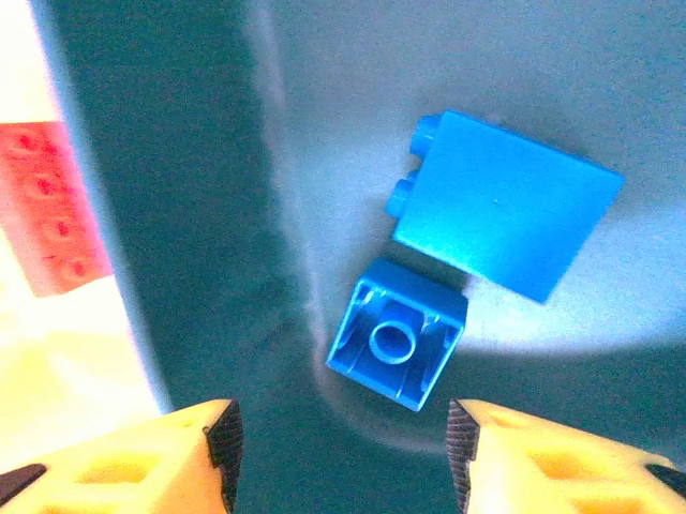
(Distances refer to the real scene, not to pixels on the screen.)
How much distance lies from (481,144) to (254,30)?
7.9 centimetres

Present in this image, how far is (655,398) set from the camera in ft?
0.403

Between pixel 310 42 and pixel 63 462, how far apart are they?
0.117m

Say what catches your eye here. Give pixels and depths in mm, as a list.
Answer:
- smaller blue brick [397, 345]: 126 mm
- larger blue brick [504, 203]: 91 mm

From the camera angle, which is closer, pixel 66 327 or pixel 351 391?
pixel 351 391

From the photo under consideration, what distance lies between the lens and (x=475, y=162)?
90 mm

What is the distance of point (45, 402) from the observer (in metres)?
0.238

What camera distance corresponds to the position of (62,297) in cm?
20.4

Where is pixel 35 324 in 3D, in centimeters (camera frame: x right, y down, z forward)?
(-15.8, 3.3, 21.4)

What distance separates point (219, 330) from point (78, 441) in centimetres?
19.9

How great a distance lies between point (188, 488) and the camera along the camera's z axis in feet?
0.210

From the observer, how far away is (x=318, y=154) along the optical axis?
0.133m

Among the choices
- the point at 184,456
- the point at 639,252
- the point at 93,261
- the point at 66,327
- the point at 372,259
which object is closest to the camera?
the point at 184,456

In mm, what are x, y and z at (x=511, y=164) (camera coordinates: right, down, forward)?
(35, -20, 88)

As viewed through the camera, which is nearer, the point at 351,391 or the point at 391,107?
the point at 391,107

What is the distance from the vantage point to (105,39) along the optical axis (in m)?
0.086

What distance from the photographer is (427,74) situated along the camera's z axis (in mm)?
116

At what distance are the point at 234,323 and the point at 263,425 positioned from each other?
0.113ft
